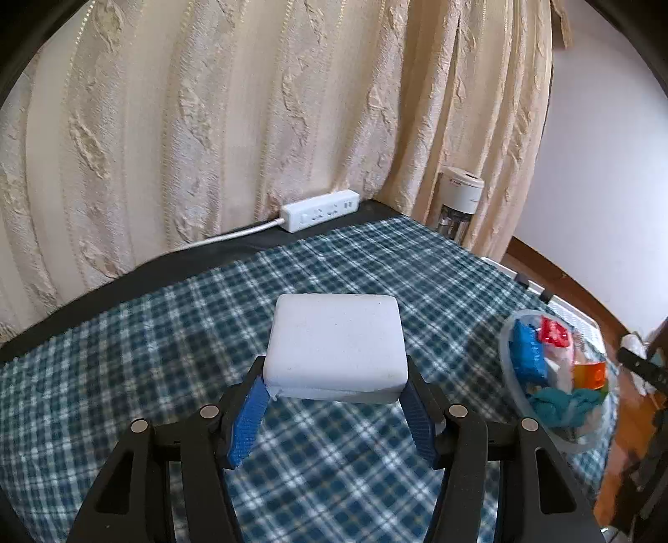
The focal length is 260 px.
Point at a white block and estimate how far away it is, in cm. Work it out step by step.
Position in the image: (339, 347)
Edges: (269, 344), (404, 350)
Size in pixels = √((404 - 269)² + (350 - 344)²) = 135 px
True size ≈ 5.8 cm
Depth = focal length · true size / size in pixels = 260 · 5.8 / 135 = 11.2 cm
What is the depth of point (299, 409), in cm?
21.5
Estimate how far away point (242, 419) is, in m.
0.075
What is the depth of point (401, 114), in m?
0.459
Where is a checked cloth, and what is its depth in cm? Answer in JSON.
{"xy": [328, 472], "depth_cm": 17.2}
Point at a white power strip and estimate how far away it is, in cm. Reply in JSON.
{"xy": [304, 214], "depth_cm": 45.0}
